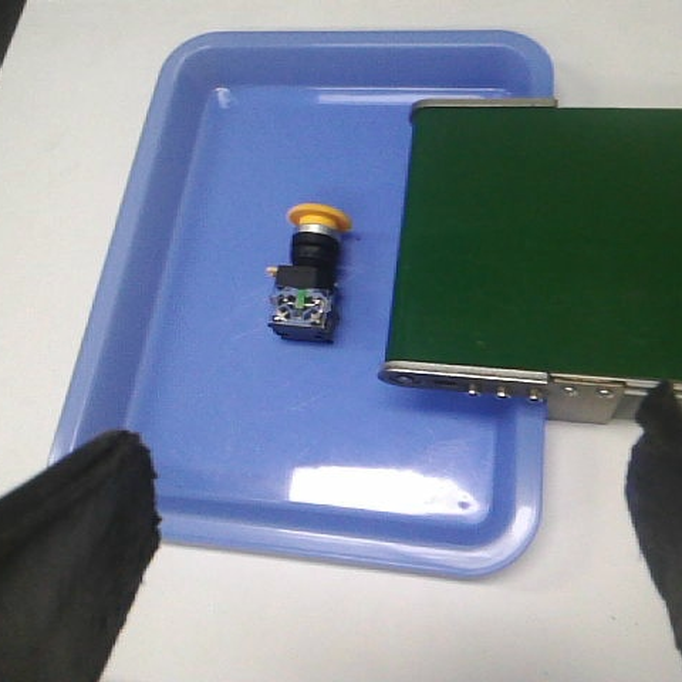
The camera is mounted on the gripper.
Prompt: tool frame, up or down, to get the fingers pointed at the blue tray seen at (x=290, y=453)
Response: down

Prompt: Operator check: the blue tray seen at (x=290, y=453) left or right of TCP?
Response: left

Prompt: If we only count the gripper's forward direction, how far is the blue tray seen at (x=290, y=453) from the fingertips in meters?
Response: roughly 0.238 meters

